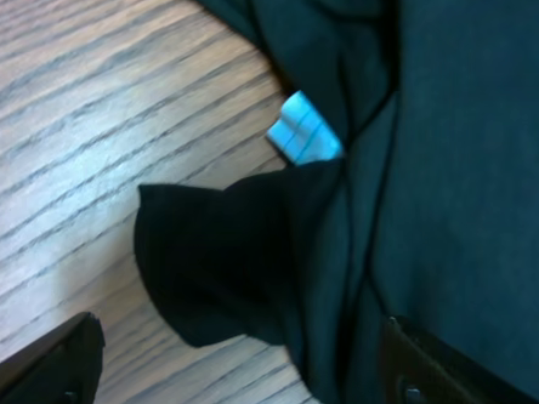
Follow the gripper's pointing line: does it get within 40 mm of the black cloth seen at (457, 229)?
no

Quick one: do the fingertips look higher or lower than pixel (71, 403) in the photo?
higher

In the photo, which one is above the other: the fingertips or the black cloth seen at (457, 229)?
the black cloth seen at (457, 229)

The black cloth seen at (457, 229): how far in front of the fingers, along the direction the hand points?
4.9 cm

